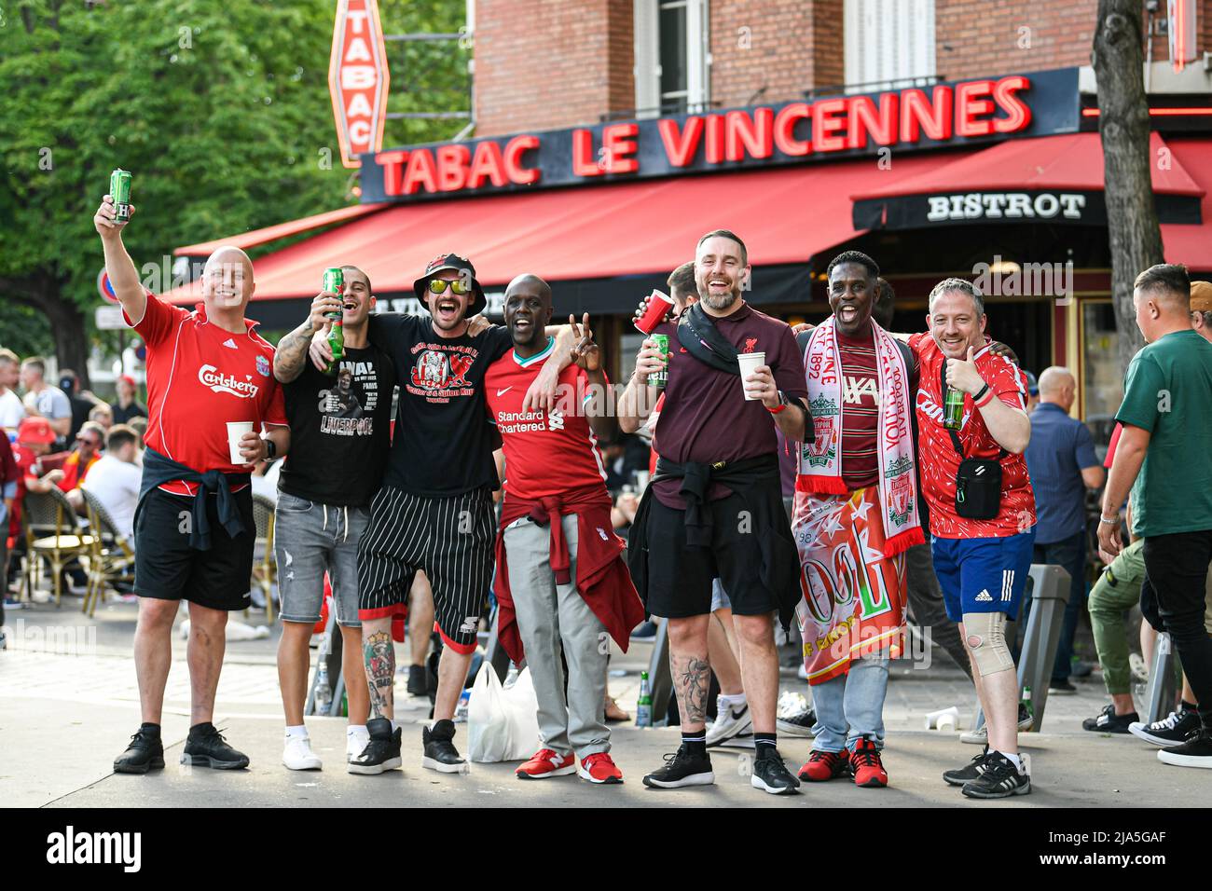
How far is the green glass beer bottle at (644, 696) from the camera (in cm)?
794.1
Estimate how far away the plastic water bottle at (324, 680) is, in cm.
852.3
